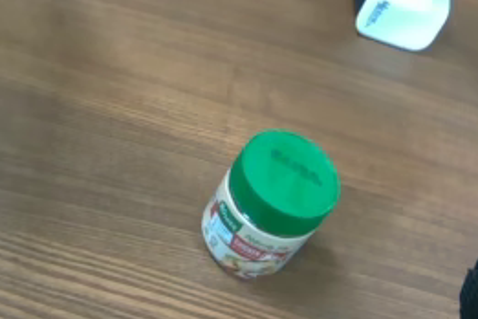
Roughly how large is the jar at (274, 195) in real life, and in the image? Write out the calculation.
Actual size ≈ 10.4 cm
Endpoints: (222, 266), (314, 143)
Size in pixels = √((314 − 222)² + (266 − 143)²) = 154 px
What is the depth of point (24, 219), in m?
0.394
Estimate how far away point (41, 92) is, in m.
0.474
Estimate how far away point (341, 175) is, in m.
0.498
